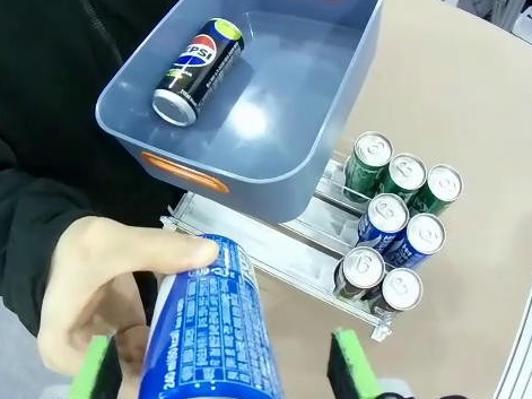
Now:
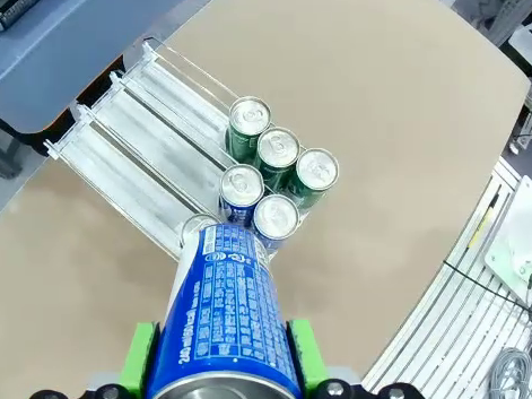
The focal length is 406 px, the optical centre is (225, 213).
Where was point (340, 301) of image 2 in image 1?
[473, 301]
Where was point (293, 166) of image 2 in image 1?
[424, 186]
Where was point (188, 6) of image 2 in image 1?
hidden
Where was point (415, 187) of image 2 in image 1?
[503, 183]
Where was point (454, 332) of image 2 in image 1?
out of view
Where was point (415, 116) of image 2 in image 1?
[484, 121]
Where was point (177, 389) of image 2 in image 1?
moved
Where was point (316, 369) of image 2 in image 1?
on the gripper
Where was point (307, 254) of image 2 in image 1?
[436, 267]
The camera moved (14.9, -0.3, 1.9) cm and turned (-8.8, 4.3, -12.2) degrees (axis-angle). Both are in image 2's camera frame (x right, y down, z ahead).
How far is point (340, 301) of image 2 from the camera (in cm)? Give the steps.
Match in image 1: (473, 301)
Lens distortion: too large to triangulate
Estimated depth ≈ 57.5 cm
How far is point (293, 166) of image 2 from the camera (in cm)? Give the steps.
Match in image 1: (424, 186)
Lens distortion: too large to triangulate
Estimated depth ≈ 48.4 cm
